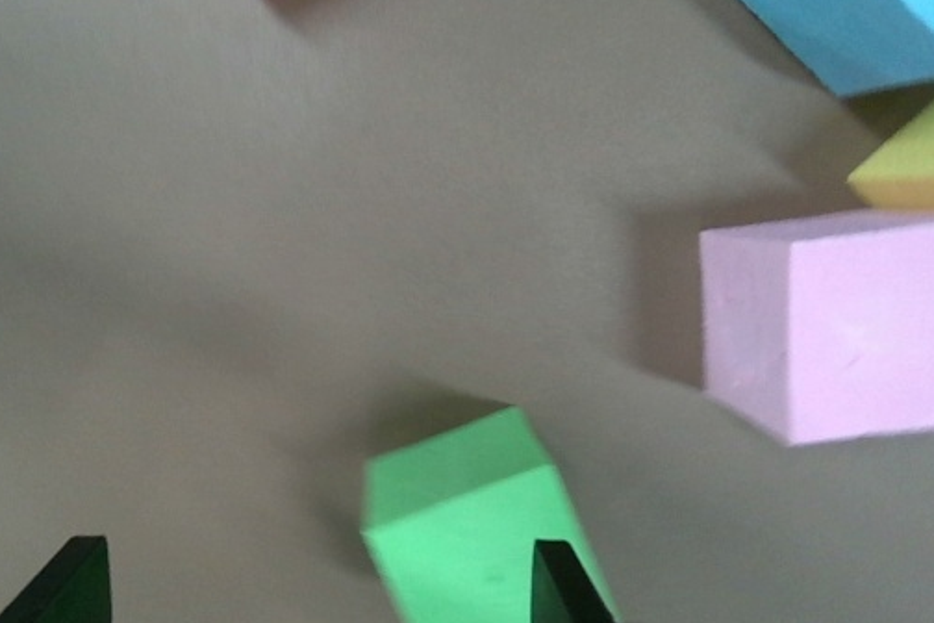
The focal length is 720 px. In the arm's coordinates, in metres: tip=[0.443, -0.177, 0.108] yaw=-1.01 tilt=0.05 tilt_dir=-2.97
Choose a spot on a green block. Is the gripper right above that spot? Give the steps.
Green block: pixel (464, 499)
Where the gripper would land: (344, 429)
Error right in the picture ~ 0.039 m
Error up in the picture ~ -0.004 m
Picture right, in the arm's axes = (cos(yaw), sin(yaw)) = (cos(-1.01), sin(-1.01)) = (0.532, -0.847)
Picture up, in the arm's axes = (-sin(yaw), cos(yaw)) = (0.847, 0.532)
Move = error right * picture right + error up * picture up = 0.039 * (0.532, -0.847) + (-0.004) * (0.847, 0.532) = (0.017, -0.035) m
Goal = tip + move = (0.443, -0.177) + (0.017, -0.035) = (0.460, -0.212) m
Length of the move = sqrt(0.017**2 + (-0.035)**2) = 0.039 m
Lined up (within 0.02 m)? 0.039 >= 0.02, so no
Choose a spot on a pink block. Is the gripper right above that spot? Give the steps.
Pink block: pixel (827, 308)
Where the gripper would land: (344, 429)
Error right in the picture ~ 0.145 m
Error up in the picture ~ 0.053 m
Picture right, in the arm's axes = (cos(yaw), sin(yaw)) = (cos(-1.01), sin(-1.01)) = (0.532, -0.847)
Picture up, in the arm's axes = (-sin(yaw), cos(yaw)) = (0.847, 0.532)
Move = error right * picture right + error up * picture up = 0.145 * (0.532, -0.847) + 0.053 * (0.847, 0.532) = (0.122, -0.095) m
Goal = tip + move = (0.443, -0.177) + (0.122, -0.095) = (0.565, -0.272) m
Length of the move = sqrt(0.122**2 + (-0.095)**2) = 0.155 m
Lined up (within 0.02 m)? 0.155 >= 0.02, so no
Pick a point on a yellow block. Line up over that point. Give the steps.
Yellow block: pixel (905, 175)
Where the gripper would land: (344, 429)
Error right in the picture ~ 0.186 m
Error up in the picture ~ 0.092 m
Picture right, in the arm's axes = (cos(yaw), sin(yaw)) = (cos(-1.01), sin(-1.01)) = (0.532, -0.847)
Picture up, in the arm's axes = (-sin(yaw), cos(yaw)) = (0.847, 0.532)
Move = error right * picture right + error up * picture up = 0.186 * (0.532, -0.847) + 0.092 * (0.847, 0.532) = (0.177, -0.109) m
Goal = tip + move = (0.443, -0.177) + (0.177, -0.109) = (0.620, -0.286) m
Length of the move = sqrt(0.177**2 + (-0.109)**2) = 0.208 m
Lined up to begin with (within 0.02 m)? 0.208 >= 0.02, so no
